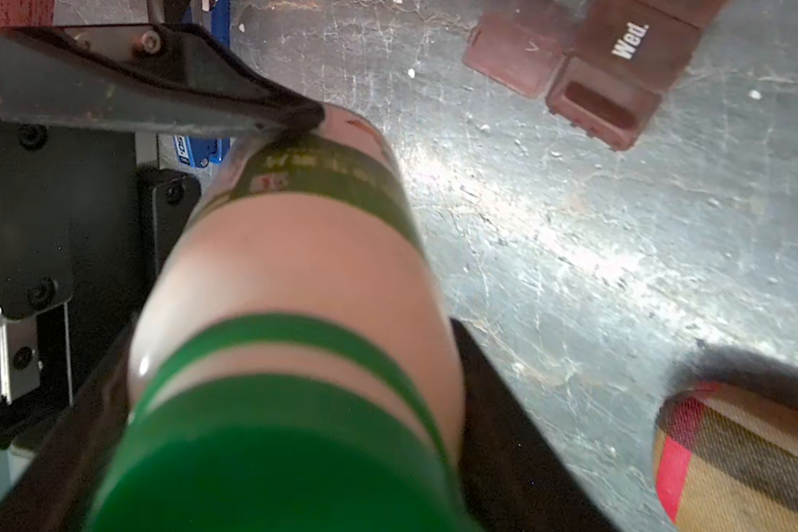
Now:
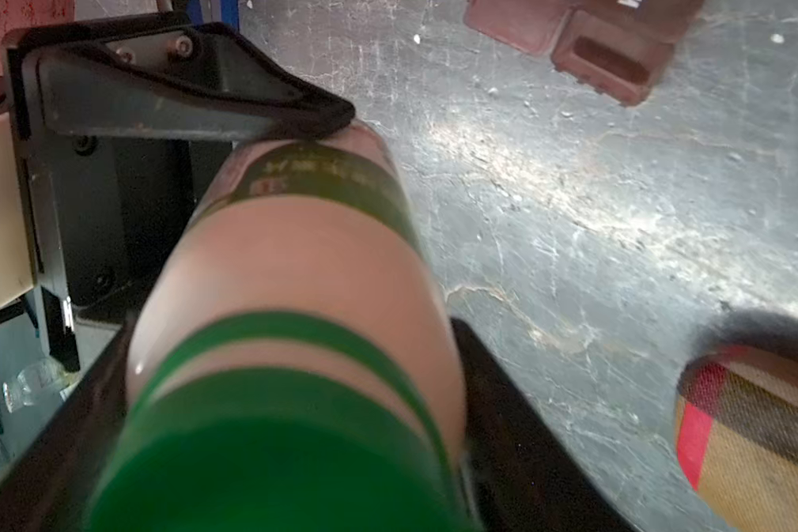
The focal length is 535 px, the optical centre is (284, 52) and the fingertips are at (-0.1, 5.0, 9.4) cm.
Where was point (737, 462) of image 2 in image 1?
[713, 494]
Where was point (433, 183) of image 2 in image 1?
[421, 215]
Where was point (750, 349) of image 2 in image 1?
[725, 386]
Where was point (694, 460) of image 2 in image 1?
[673, 493]
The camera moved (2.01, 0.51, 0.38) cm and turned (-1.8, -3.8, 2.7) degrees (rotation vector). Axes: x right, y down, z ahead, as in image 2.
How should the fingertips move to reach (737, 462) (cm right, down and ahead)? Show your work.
Match in image 1: (713, 494)
Lens distortion: small
With the camera's turn undone = (713, 494) rotated by (1.8, 3.8, -2.7) degrees = (784, 469)
Disparity in x = 784 - 737 = 47 px
Pixels from centre = 784 - 284 = 500 px
Depth = (focal length · move right - pixels from centre · move ahead) / disparity = (535 · 2.01 - 500 · 0.38) / 47 = (1075.35 - 190) / 47 = 885.35 / 47 = 18.8 cm
Right of the camera ≈ 16.0 cm
Down from the camera ≈ 13.5 cm
Offset = (right, down, depth) - fingertips = (16.0, 13.5, 18.8) - (-0.1, 5.0, 9.4) = (16.1, 8.5, 9.4) cm
Between the fingers? no
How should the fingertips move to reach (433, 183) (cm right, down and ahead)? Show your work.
Match in image 1: (421, 215)
Lens distortion: small
With the camera's turn undone = (421, 215) rotated by (1.8, 3.8, -2.7) degrees = (465, 192)
Disparity in x = 465 - 433 = 32 px
Pixels from centre = 465 - 284 = 181 px
Depth = (focal length · move right - pixels from centre · move ahead) / disparity = (535 · 2.01 - 181 · 0.38) / 32 = (1075.35 - 68.78) / 32 = 1006.57 / 32 = 31.5 cm
Right of the camera ≈ 8.8 cm
Down from the camera ≈ 7.3 cm
Offset = (right, down, depth) - fingertips = (8.8, 7.3, 31.5) - (-0.1, 5.0, 9.4) = (8.9, 2.3, 22.1) cm
Between the fingers? no
